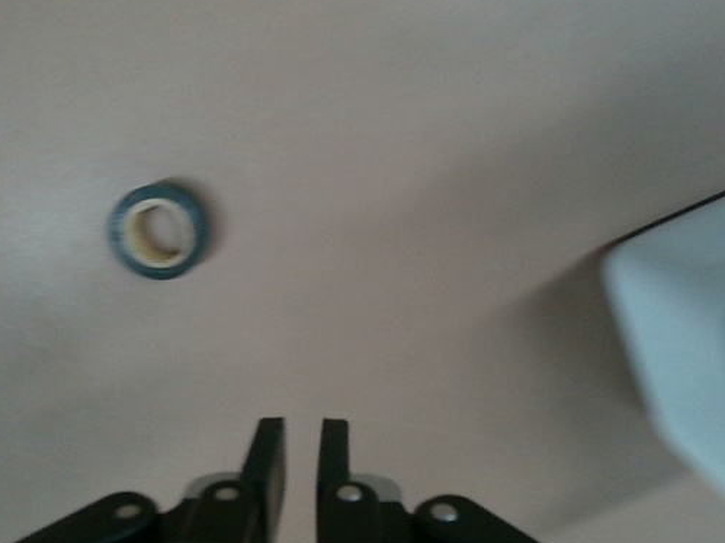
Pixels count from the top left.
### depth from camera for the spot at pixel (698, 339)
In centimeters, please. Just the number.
25.3

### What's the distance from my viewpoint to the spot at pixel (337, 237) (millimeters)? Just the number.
321

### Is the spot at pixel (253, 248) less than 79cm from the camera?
Yes

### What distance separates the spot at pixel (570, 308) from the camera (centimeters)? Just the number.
34.3

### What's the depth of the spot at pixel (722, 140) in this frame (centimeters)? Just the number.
32.4

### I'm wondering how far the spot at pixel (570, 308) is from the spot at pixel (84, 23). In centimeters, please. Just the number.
31.3

